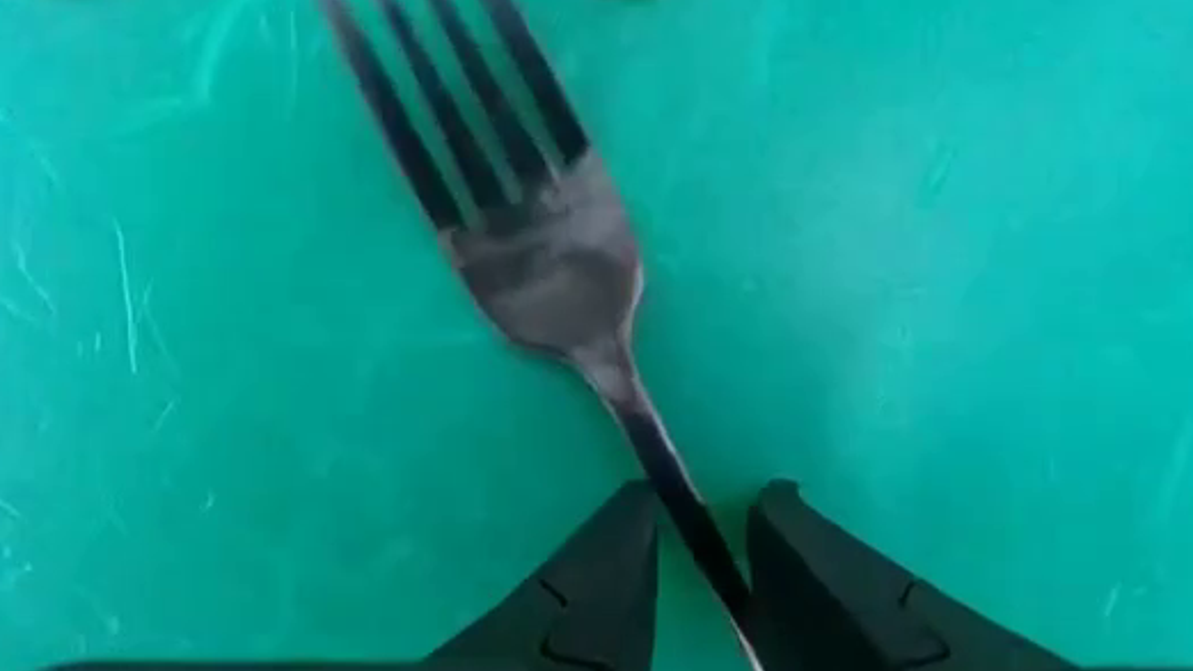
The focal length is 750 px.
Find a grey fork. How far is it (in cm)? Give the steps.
Pixel: (541, 239)
Opposite edges: (494, 322), (634, 244)
Size in pixels = sqrt((634 - 494)**2 + (322 - 244)**2) = 160 px
True size ~ 2.0 cm
Depth = focal length * true size / size in pixels = 750 * 2.0 / 160 = 9.4 cm
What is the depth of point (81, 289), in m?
0.091
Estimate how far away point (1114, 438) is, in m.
0.100
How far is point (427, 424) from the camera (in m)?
0.095
